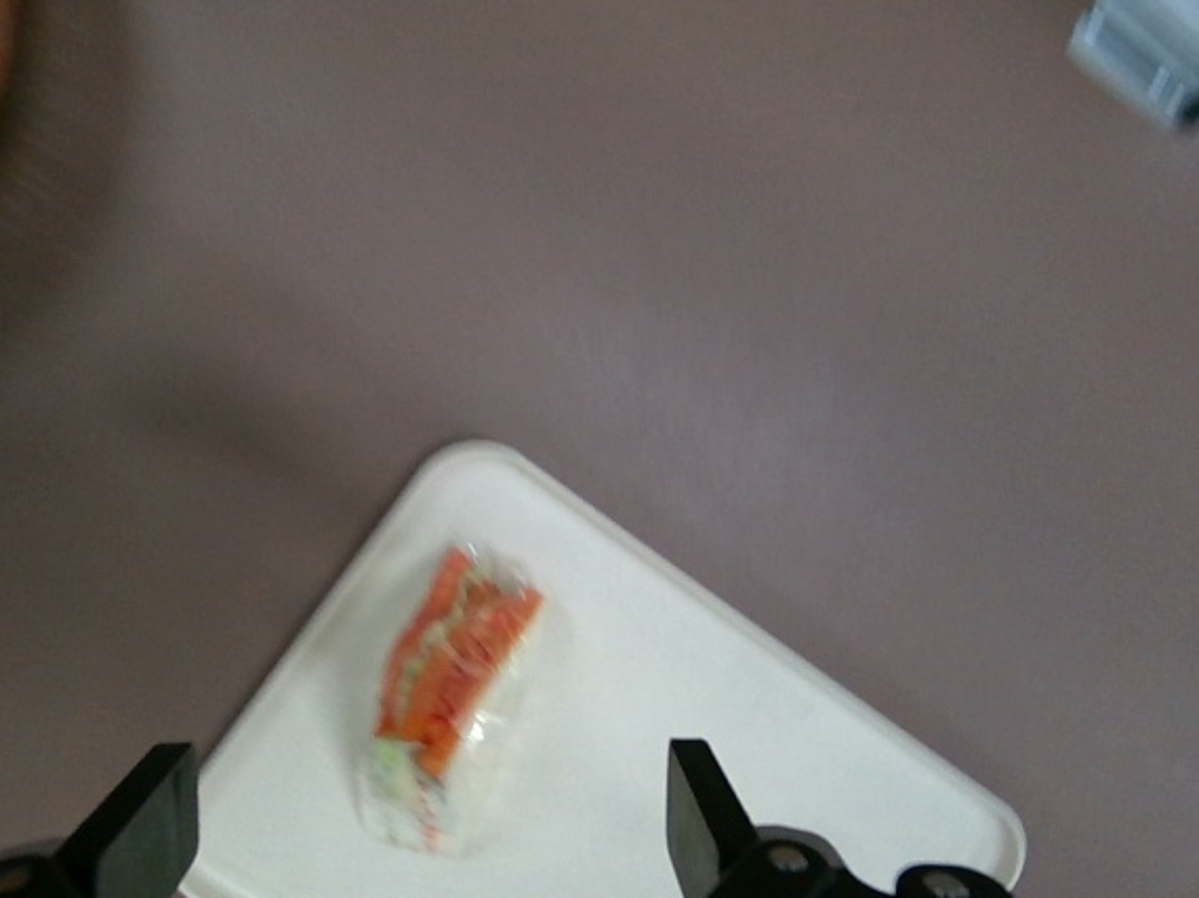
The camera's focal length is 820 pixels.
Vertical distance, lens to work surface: 38.1 cm.
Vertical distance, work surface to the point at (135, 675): 0.0 cm.
